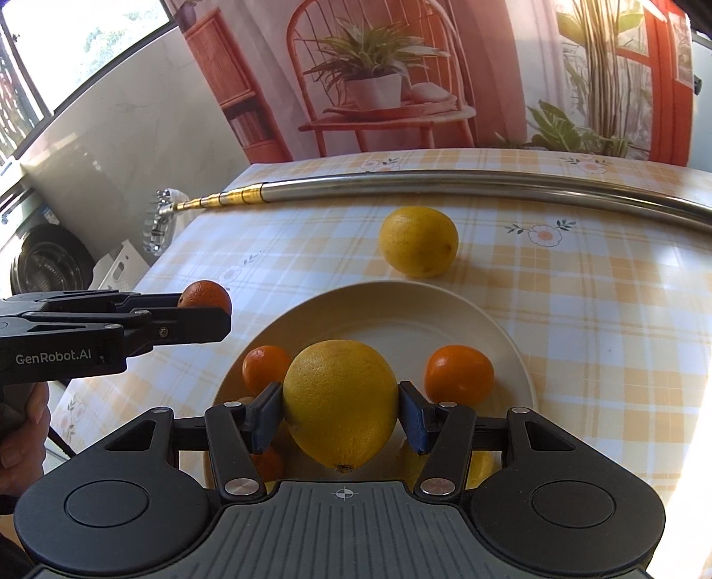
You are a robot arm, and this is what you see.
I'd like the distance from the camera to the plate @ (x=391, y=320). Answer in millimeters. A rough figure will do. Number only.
231
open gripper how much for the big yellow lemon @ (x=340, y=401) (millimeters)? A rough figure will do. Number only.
44
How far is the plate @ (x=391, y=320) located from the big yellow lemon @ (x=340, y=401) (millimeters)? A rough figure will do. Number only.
122
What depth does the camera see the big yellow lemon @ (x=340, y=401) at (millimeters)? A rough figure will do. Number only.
117
